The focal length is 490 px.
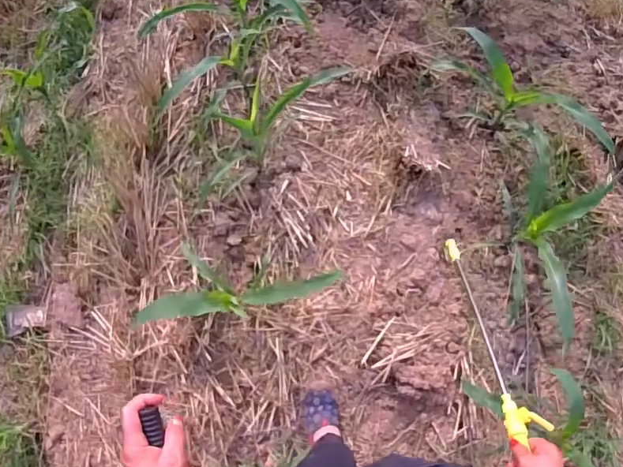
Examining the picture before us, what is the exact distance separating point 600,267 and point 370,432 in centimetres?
78.5

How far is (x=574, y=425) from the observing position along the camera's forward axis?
2.907 ft

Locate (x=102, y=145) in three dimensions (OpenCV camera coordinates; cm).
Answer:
(-64.7, -29.3, 139.6)

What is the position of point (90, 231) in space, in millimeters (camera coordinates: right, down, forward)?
(-636, -29, 1302)

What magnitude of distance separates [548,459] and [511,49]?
1438 mm

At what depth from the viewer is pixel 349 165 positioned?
4.503ft

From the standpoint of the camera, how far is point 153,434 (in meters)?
0.431

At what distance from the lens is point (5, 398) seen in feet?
4.033

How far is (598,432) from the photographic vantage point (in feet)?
3.446

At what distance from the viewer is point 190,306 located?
1.037 metres

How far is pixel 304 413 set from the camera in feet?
3.786

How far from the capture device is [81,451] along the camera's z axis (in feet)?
3.750

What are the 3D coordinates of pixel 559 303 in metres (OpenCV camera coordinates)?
(0.529, 0.136, 0.937)

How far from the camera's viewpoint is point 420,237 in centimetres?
124.7
